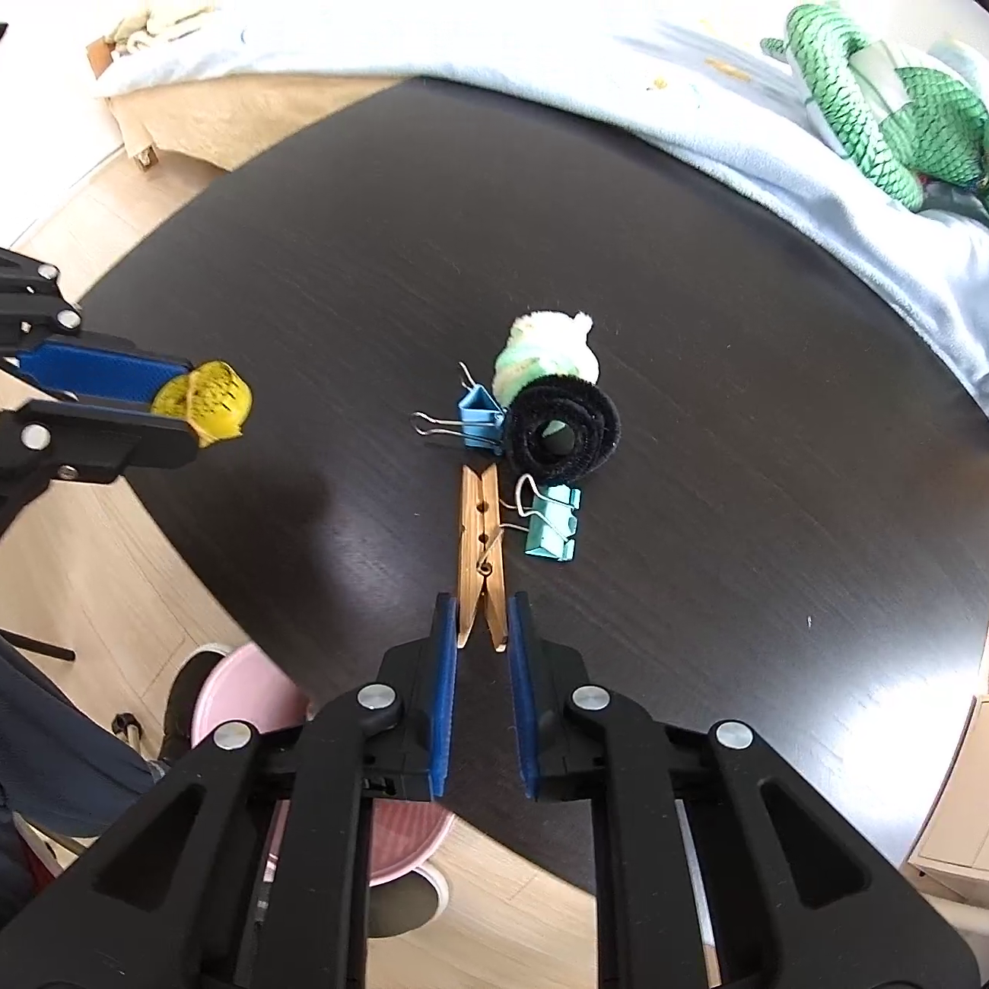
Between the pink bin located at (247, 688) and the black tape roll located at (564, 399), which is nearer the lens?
black tape roll

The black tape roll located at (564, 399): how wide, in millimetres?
38

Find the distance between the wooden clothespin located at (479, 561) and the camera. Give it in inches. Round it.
5

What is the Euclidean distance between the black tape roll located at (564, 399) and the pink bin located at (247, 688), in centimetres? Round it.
35

